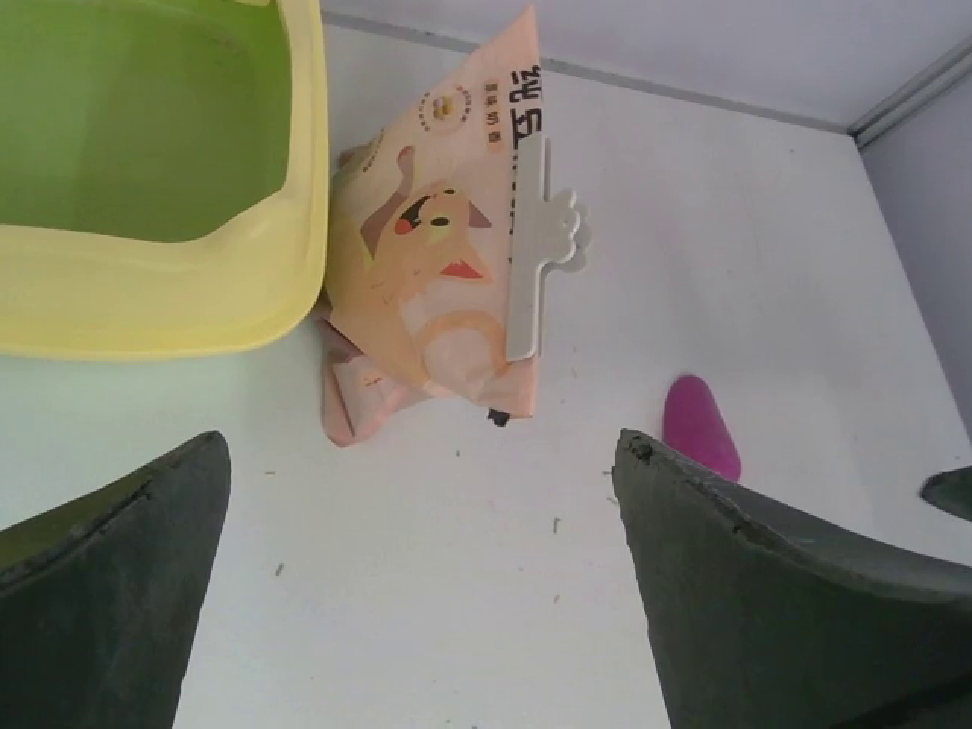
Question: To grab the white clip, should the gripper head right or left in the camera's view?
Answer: Right.

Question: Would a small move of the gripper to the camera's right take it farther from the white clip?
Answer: No.

